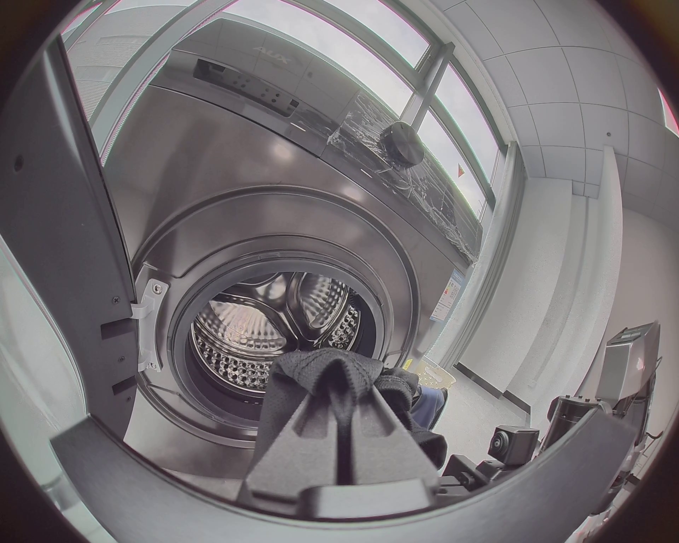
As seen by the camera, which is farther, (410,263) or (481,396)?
(481,396)

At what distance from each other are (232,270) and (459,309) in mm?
1959

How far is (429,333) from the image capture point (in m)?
0.349

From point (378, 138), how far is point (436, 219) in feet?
0.482

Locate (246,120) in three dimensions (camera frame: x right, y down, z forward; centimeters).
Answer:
(-8.8, -14.3, 13.2)

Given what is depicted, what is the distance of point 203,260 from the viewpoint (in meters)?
0.162

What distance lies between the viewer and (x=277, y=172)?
0.161 metres

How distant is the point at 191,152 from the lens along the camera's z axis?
0.123 meters

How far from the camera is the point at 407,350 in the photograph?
333 millimetres

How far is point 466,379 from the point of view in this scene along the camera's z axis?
166.4 cm

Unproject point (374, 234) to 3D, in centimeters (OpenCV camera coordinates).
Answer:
(4.5, -4.6, 23.2)

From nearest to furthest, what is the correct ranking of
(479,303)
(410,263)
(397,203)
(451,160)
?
(397,203)
(410,263)
(451,160)
(479,303)

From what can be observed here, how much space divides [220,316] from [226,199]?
40.9 cm

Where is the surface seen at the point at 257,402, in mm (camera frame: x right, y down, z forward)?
(-160, 258, 293)

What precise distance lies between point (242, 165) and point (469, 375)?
261.9 cm

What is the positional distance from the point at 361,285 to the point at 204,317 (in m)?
0.446

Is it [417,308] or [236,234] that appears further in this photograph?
[417,308]

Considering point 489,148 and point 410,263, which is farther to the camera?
point 489,148

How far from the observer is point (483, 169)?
1404 mm

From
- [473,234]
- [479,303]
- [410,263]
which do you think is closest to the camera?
[410,263]

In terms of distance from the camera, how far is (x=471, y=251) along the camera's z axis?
0.318m

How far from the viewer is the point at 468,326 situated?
65.03 inches

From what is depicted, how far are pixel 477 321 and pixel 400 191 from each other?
7.261ft
